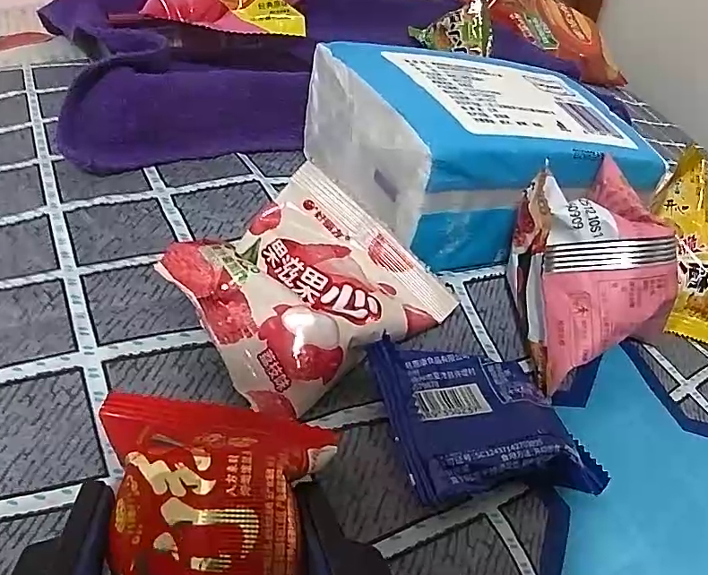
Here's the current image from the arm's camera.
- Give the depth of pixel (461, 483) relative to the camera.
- 12.5 centimetres
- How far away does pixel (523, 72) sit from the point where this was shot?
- 24.9 centimetres
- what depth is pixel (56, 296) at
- 15.3 centimetres
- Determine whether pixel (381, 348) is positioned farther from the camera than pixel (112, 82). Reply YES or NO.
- NO
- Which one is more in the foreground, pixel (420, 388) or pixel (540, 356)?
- pixel (420, 388)
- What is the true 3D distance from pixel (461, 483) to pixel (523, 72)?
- 20.5 centimetres
